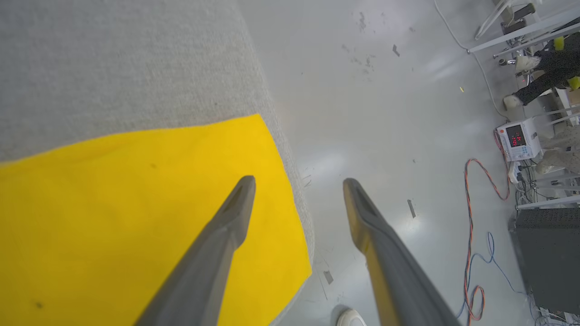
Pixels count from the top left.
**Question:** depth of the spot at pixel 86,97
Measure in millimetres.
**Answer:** 132

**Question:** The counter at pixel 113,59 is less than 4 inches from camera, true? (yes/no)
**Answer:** no

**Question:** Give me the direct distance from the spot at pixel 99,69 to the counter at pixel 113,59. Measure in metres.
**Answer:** 0.011

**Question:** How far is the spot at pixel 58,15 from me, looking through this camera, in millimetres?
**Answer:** 131

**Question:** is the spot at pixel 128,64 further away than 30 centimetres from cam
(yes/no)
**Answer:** no

